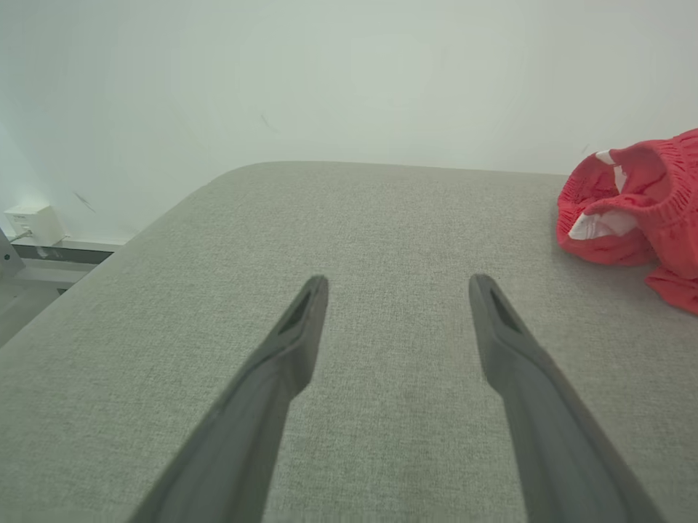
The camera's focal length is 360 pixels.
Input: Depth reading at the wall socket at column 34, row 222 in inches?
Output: It's 32.1 inches away.
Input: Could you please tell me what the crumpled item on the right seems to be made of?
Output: Knitted fabric
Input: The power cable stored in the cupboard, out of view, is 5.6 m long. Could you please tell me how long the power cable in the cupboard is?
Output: 5.6 m
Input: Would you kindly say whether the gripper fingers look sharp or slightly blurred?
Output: Slightly blurred
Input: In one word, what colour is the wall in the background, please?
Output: White
